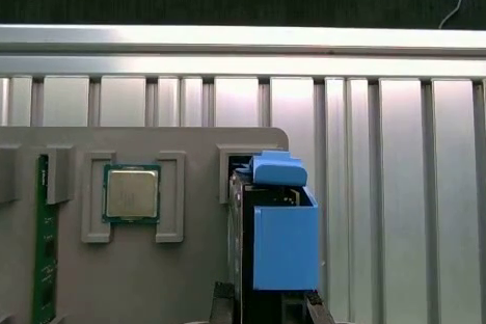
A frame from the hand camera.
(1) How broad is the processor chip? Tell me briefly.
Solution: Close to 34 mm.
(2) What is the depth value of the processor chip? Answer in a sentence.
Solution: It's roughly 263 mm from the lens.
